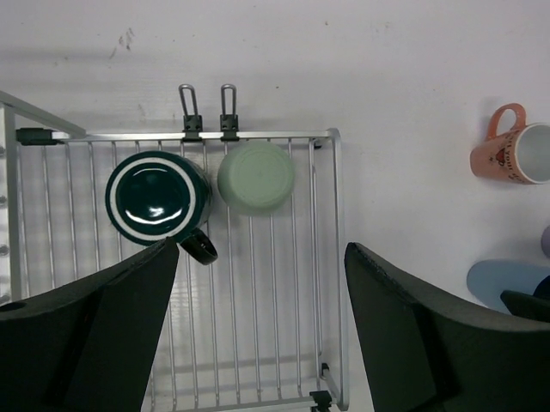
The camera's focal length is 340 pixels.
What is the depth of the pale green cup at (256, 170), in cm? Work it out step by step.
Physical size ≈ 6.0 cm
Edge pixels: (256, 142), (256, 215)
Apparent size = 215 - 142 = 73 px
Depth = focal length × physical size / apparent size = 340 × 6.0 / 73 = 27.9 cm
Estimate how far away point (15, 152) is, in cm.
20.2
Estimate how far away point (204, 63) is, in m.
0.408
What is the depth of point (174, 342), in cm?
41.5
